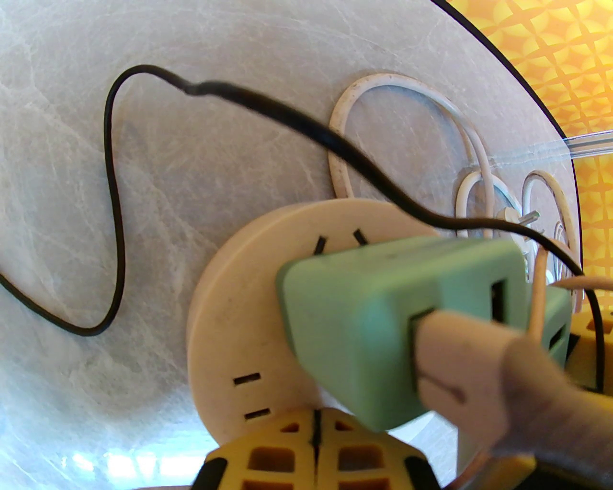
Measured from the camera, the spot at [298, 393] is 3.4 inches away.
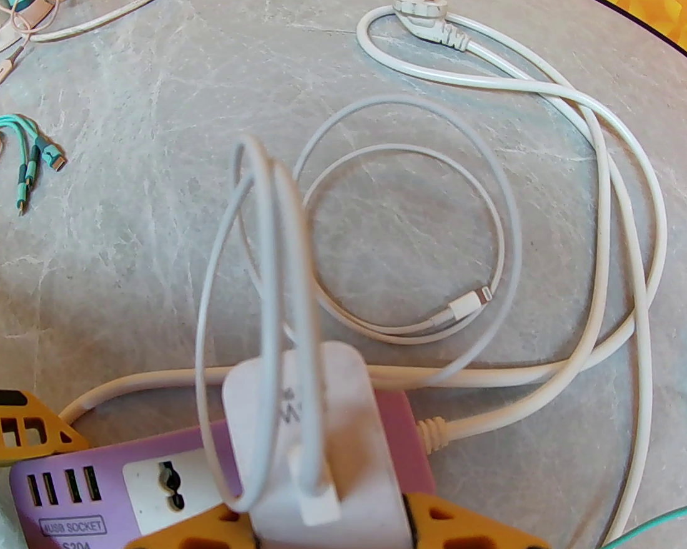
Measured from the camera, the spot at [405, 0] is 8.1 inches away.
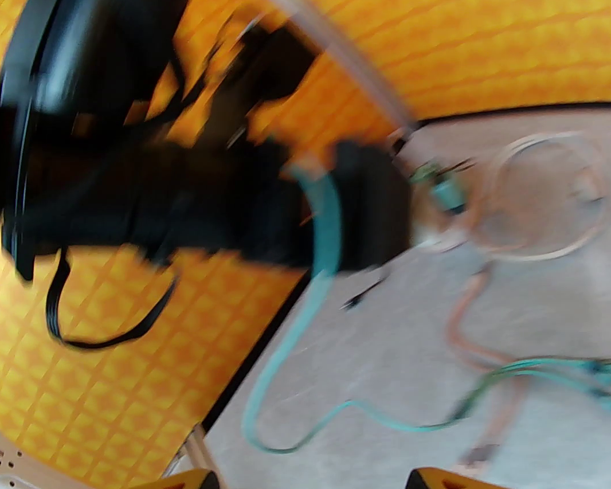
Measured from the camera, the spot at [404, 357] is 15.9 inches away.
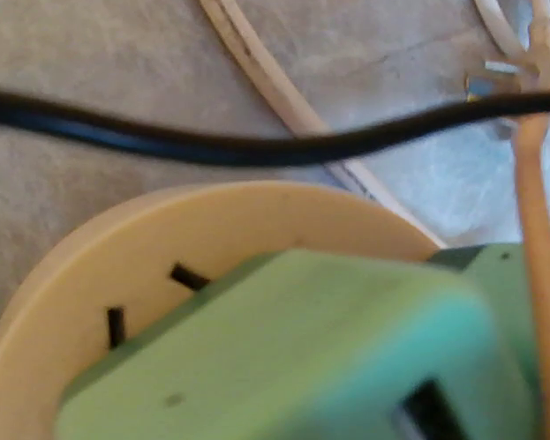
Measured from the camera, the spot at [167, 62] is 5.1 inches away.
